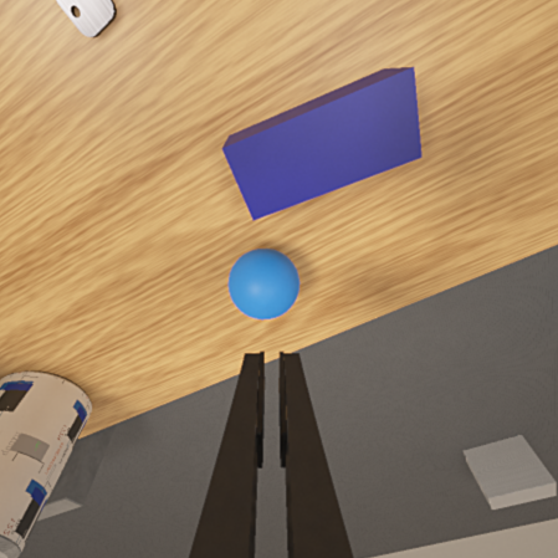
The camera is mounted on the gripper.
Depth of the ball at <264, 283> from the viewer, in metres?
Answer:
0.165
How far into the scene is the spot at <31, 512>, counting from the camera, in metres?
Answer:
0.190
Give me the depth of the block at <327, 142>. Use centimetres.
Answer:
13.4
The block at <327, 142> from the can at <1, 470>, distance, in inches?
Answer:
10.5
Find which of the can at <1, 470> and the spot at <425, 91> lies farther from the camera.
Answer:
can at <1, 470>
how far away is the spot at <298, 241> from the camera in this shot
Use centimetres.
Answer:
19.7
